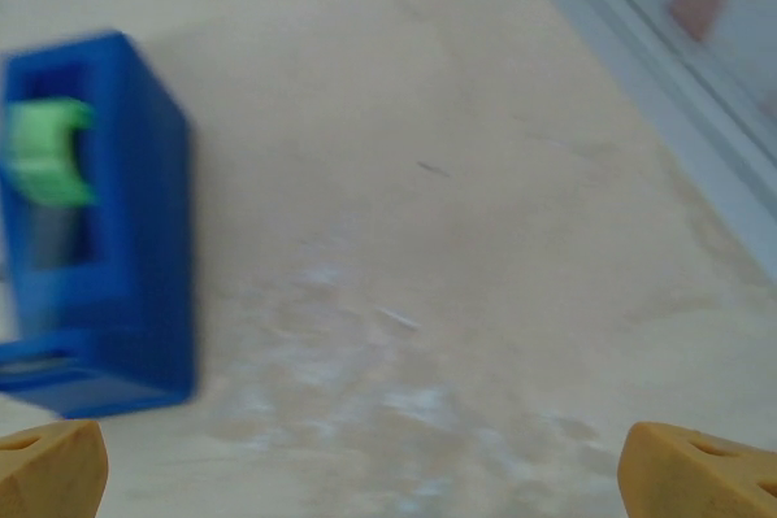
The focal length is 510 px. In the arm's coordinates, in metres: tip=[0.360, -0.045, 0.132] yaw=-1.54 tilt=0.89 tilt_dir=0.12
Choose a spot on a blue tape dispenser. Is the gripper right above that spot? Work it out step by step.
Blue tape dispenser: pixel (95, 226)
Where the gripper would land: (398, 467)
Gap right in the picture ~ -0.110 m
Gap up in the picture ~ 0.084 m
Picture right, in the arm's axes = (cos(yaw), sin(yaw)) = (cos(-1.54), sin(-1.54)) = (0.031, -1.000)
Picture up, in the arm's axes = (-sin(yaw), cos(yaw)) = (1.000, 0.031)
Move = gap right * picture right + gap up * picture up = -0.110 * (0.031, -1.000) + 0.084 * (1.000, 0.031) = (0.081, 0.113) m
Target = tip + move = (0.360, -0.045) + (0.081, 0.113) = (0.441, 0.068) m
Length of the move = sqrt(0.081**2 + 0.113**2) = 0.139 m
Lined up (within 0.02 m)? 0.139 >= 0.02, so no
